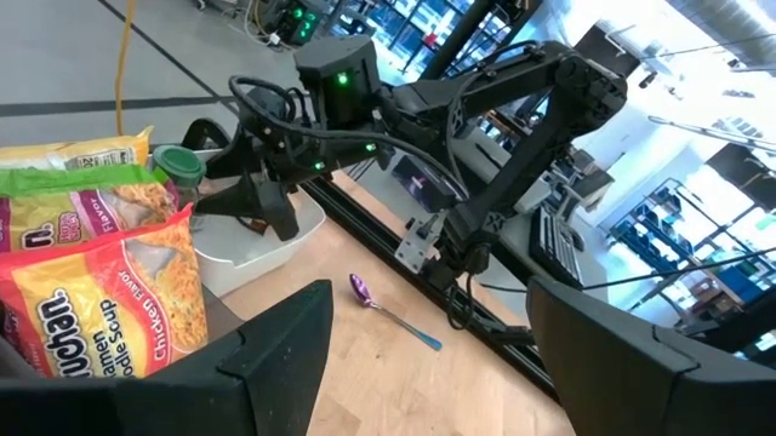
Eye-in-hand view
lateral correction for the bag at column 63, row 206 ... left
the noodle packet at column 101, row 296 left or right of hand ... left
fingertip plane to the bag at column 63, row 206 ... 12.2 centimetres
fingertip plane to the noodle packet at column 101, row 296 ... 10.7 centimetres
